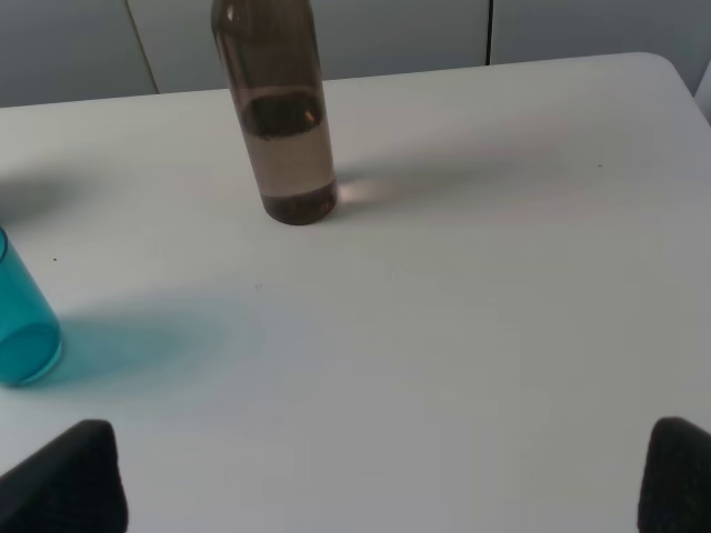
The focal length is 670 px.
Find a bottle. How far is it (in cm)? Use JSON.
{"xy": [264, 38], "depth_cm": 41.0}
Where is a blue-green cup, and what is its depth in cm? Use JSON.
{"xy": [30, 341], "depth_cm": 41.3}
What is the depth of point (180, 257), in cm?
52.1
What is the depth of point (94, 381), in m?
0.448
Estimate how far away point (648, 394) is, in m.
0.415
